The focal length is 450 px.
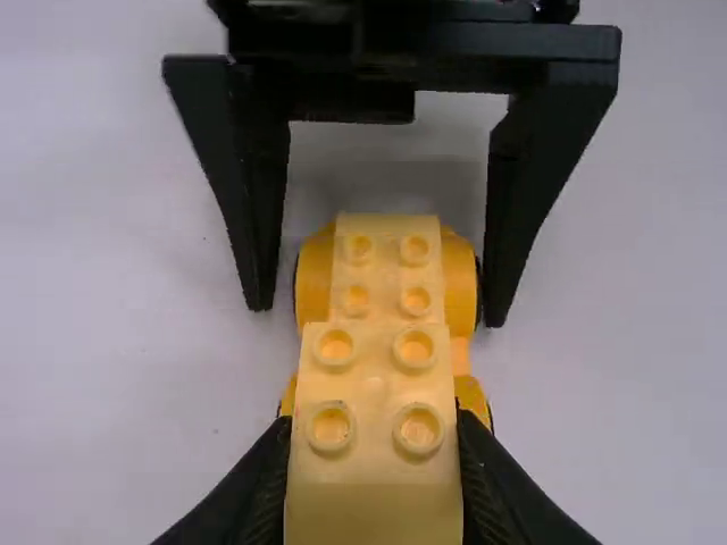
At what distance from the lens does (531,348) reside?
0.16 meters

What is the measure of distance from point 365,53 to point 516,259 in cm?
7.4

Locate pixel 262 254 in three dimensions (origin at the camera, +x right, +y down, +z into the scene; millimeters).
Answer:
(-36, -7, 145)

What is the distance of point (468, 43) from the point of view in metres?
0.11

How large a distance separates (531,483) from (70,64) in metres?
0.29

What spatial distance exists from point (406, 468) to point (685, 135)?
0.723ft

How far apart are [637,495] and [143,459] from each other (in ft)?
0.52

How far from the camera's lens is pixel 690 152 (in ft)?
0.68

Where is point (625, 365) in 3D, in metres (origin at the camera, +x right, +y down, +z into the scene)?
(0.090, 0.032, 0.157)

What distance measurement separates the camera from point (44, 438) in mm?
144

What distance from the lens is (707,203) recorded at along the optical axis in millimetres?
192

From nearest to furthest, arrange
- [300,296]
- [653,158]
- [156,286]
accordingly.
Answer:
1. [300,296]
2. [156,286]
3. [653,158]

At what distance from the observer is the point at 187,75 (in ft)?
0.39

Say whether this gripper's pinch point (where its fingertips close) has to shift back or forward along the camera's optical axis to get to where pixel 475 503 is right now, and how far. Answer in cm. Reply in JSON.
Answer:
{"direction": "back", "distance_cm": 2.2}

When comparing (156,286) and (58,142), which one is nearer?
(156,286)

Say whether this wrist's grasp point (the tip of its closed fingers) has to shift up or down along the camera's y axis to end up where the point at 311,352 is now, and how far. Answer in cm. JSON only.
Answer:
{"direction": "up", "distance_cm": 1.8}

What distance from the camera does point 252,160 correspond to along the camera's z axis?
0.13 meters

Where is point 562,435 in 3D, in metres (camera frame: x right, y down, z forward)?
(0.063, 0.052, 0.146)

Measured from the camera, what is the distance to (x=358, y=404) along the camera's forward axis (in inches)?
3.43

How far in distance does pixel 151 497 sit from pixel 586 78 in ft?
0.57

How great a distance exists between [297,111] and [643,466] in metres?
0.17

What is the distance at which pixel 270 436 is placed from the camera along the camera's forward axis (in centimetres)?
8.0

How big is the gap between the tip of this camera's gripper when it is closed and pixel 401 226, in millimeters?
59

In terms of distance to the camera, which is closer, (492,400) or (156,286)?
(492,400)

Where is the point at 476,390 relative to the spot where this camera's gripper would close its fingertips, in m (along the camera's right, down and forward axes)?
(0.027, -0.005, 0.022)

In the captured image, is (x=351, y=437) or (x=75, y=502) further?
(x=75, y=502)

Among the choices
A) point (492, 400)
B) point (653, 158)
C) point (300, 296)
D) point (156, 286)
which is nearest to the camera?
point (300, 296)
